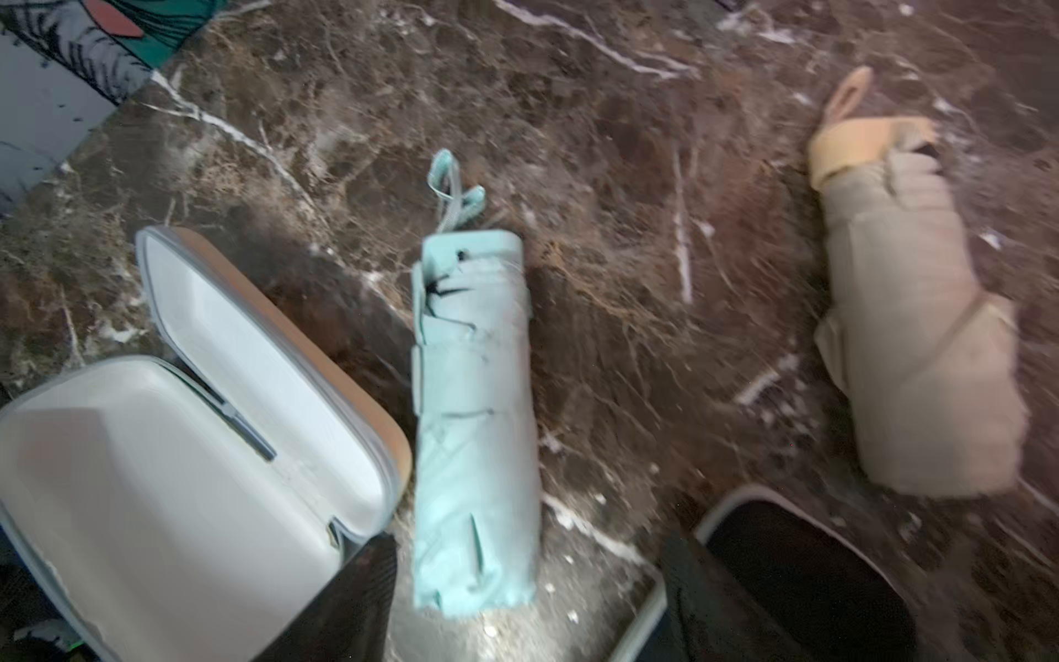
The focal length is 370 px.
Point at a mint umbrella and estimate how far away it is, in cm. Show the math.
Position in the image: (475, 423)
Opposite edges: (476, 187), (477, 613)
Size in pixels = √((477 - 476)² + (613 - 187)²) = 426 px
Physical size ≈ 20.1 cm
Depth = focal length · physical size / size in pixels = 370 · 20.1 / 426 = 17.5 cm
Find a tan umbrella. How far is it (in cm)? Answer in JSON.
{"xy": [916, 343], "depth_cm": 15.3}
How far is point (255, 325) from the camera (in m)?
0.159
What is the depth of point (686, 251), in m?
0.209
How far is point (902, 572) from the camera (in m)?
0.174
